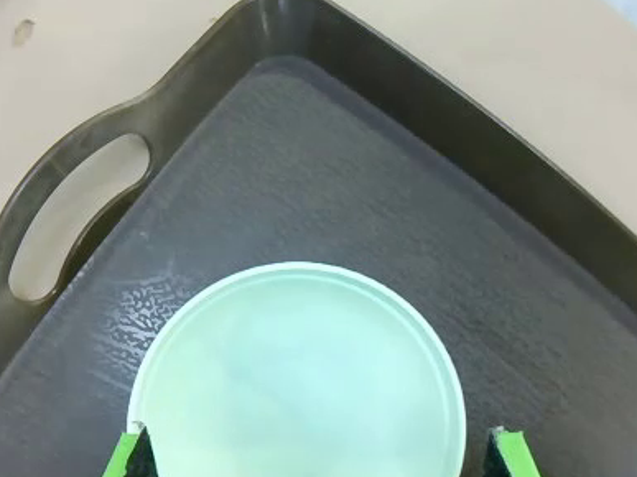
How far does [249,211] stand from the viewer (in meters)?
0.254

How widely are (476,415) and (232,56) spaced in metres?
0.192

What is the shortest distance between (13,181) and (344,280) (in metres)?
0.157

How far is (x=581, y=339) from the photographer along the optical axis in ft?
0.865

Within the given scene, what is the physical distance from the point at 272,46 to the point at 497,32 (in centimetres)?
12.2

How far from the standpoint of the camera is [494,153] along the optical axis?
26.1 cm

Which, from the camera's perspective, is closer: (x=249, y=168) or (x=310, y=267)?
(x=310, y=267)

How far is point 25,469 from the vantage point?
8.50 inches

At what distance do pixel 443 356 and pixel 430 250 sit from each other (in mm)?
75

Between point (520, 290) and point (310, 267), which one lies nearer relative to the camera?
point (310, 267)

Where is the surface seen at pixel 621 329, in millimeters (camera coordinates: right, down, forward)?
(150, 44, 268)

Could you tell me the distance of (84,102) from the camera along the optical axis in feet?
0.838

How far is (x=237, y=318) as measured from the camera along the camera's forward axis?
0.644 feet

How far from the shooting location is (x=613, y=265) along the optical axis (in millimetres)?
264

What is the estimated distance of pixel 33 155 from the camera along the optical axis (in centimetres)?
24.7

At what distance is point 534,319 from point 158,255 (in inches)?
6.70

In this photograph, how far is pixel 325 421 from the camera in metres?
0.200

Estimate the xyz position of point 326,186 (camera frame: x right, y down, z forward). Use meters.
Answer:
(0.004, -0.023, 0.262)

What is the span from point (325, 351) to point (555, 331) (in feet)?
0.407

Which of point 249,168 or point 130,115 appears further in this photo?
point 249,168

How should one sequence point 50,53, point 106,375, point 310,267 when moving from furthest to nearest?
point 50,53, point 106,375, point 310,267

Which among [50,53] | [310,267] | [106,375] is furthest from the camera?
[50,53]

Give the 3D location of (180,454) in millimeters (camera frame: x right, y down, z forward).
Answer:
(-46, 71, 184)
